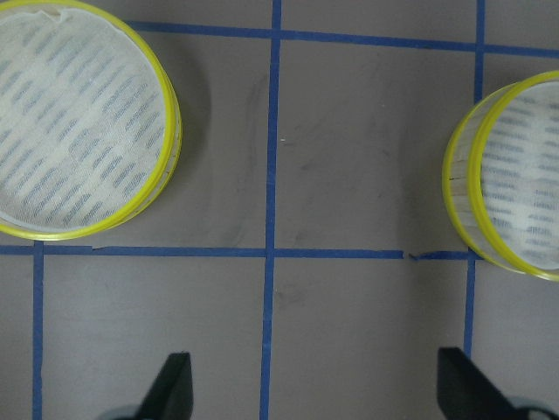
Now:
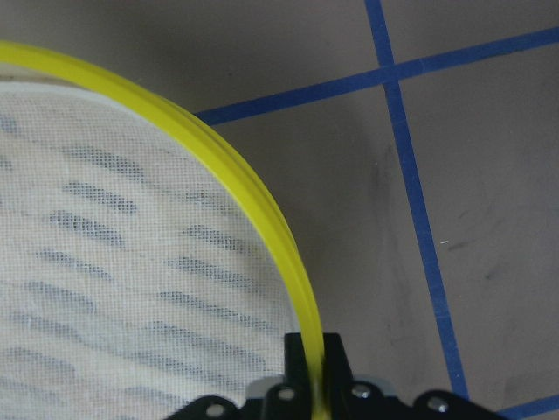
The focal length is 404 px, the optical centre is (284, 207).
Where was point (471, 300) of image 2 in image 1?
[290, 178]
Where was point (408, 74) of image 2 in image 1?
[286, 37]
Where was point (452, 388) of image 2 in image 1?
[265, 227]
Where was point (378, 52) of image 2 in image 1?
[272, 20]
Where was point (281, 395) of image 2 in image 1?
on the gripper
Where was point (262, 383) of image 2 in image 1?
moved
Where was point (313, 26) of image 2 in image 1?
out of view
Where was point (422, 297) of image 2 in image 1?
[261, 169]
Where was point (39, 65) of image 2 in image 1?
out of view
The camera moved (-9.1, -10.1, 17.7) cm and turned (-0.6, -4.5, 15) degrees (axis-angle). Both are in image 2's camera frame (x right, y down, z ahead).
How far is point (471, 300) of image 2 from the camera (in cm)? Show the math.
Match in image 1: (290, 178)
Lens distortion: small
Corrected for the turn = (290, 178) rotated by (0.6, 4.5, -15) degrees = (313, 169)
Parallax in x = 313 − 471 = -158 px
Pixels from centre = 313 − 284 = 29 px
Depth = (focal length × move right − pixels from centre × move ahead) ÷ parallax = (404 × (-9.1) − 29 × 17.7) ÷ (-158) = (-3676.4 − 513.3) ÷ (-158) = -4189.7 ÷ (-158) = 26.5 cm
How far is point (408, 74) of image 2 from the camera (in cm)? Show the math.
Match in image 1: (286, 37)
Lens distortion: small
Corrected for the turn = (286, 37) rotated by (0.6, 4.5, -15) degrees = (273, 33)
Parallax in x = 273 − 408 = -135 px
Pixels from centre = 273 − 284 = -11 px
Depth = (focal length × move right − pixels from centre × move ahead) ÷ parallax = (404 × (-9.1) − (-11) × 17.7) ÷ (-135) = (-3676.4 − (-194.7)) ÷ (-135) = -3481.7 ÷ (-135) = 25.8 cm
